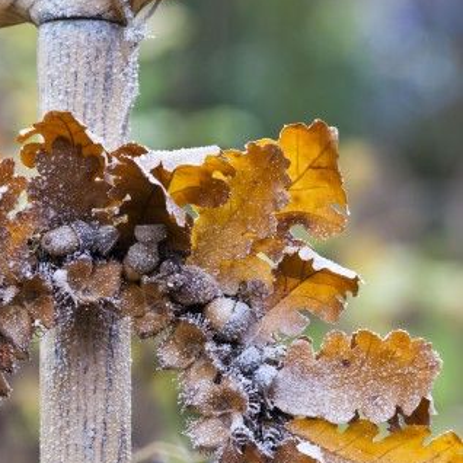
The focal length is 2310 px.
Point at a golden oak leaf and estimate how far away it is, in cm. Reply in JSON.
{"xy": [355, 376], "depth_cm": 93.9}
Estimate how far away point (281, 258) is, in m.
0.952
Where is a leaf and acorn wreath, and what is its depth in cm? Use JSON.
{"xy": [230, 392], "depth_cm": 92.9}
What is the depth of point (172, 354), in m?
0.944
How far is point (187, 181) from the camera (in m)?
0.946
